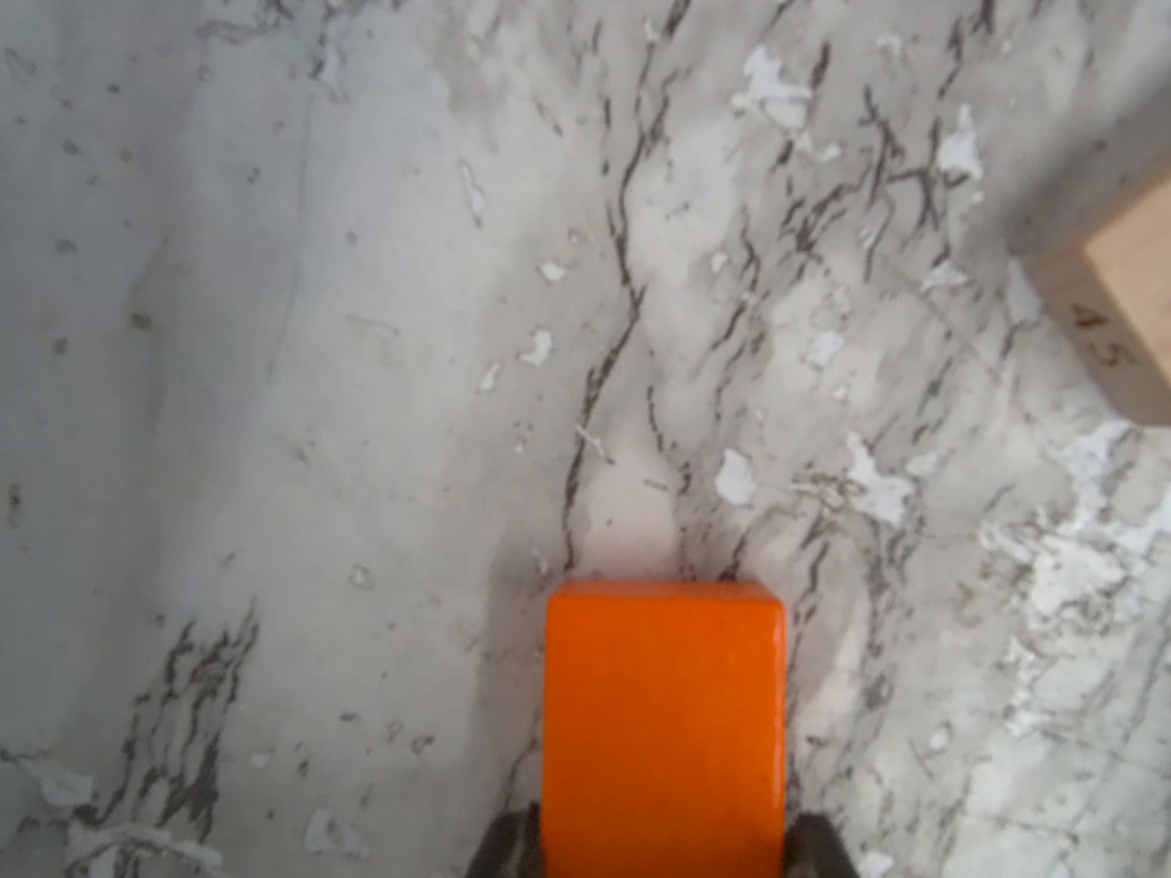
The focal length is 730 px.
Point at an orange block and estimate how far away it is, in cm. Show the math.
Position in the image: (668, 657)
Endpoints: (541, 825), (783, 827)
Size in the image = sqrt((783 - 541)**2 + (827 - 825)**2) = 242 px
Actual size ~ 2.7 cm
Depth = focal length * actual size / size in the image = 730 * 2.7 / 242 = 8.1 cm
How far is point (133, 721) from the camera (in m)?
0.106
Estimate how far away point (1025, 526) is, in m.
0.100
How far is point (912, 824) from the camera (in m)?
0.104
